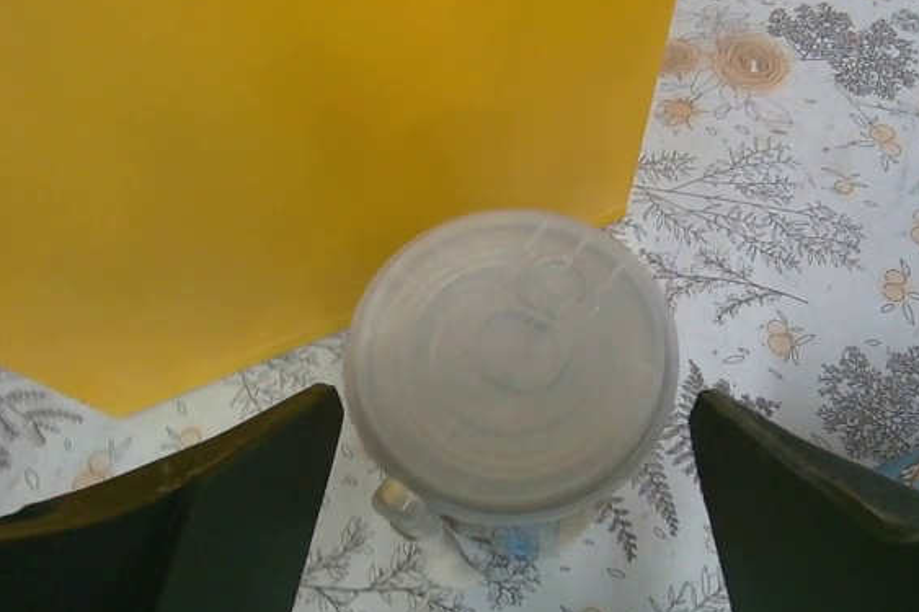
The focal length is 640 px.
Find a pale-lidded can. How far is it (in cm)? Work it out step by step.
Position in the image: (510, 361)
Edge pixels: (346, 400), (676, 337)
Size in pixels = √((676 - 346)² + (400 - 337)²) = 336 px
Actual size ≈ 6.4 cm
Depth = focal length × actual size / size in pixels = 640 × 6.4 / 336 = 12.2 cm
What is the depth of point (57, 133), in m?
0.143
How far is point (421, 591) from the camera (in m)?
0.238
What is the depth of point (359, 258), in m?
0.238
